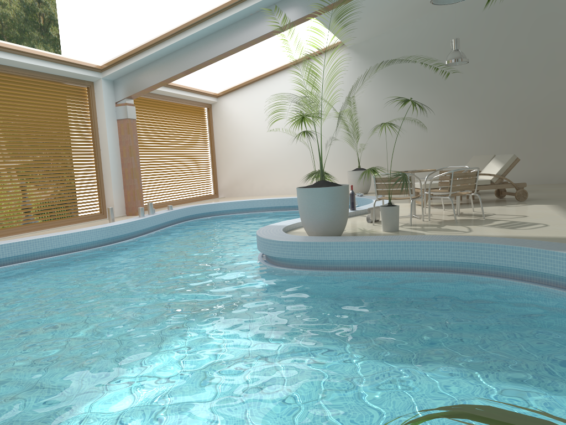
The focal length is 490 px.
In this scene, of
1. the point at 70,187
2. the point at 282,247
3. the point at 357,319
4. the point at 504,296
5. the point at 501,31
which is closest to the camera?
the point at 357,319

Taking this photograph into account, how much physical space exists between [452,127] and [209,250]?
8.73 meters

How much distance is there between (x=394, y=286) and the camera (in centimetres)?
461

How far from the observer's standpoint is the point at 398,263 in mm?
5242

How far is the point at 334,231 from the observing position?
5.98 metres

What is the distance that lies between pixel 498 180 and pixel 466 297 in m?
5.54

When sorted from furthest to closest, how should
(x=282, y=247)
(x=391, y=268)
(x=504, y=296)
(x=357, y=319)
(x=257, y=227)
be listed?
1. (x=257, y=227)
2. (x=282, y=247)
3. (x=391, y=268)
4. (x=504, y=296)
5. (x=357, y=319)

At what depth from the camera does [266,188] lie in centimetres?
1539

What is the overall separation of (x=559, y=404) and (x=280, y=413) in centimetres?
132

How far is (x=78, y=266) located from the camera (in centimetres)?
672

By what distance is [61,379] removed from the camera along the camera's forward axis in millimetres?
2966

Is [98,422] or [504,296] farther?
[504,296]

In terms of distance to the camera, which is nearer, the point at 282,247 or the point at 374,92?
the point at 282,247

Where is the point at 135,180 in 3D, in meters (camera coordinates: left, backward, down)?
(3.37, -11.17, -0.72)

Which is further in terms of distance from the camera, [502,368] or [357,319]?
[357,319]

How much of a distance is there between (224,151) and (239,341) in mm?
12752

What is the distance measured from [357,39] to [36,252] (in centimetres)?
994

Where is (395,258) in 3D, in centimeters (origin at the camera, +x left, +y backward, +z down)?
(-118, -515, 48)

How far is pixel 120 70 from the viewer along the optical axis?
34.6 feet

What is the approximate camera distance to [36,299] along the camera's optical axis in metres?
5.02

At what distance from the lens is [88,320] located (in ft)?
13.7

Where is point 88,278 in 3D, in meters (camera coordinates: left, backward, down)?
(2.33, -5.87, 0.79)

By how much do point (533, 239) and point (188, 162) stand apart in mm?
11241
